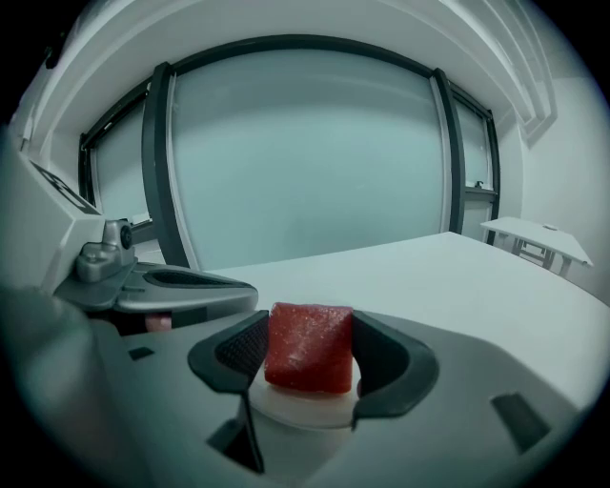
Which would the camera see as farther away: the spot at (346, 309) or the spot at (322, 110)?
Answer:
the spot at (322, 110)
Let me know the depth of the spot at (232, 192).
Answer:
approximately 57.4 centimeters
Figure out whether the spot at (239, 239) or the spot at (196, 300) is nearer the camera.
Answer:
the spot at (196, 300)
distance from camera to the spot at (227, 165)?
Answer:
approximately 53.6 centimeters
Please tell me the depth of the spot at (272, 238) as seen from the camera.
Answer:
approximately 66.4 centimeters
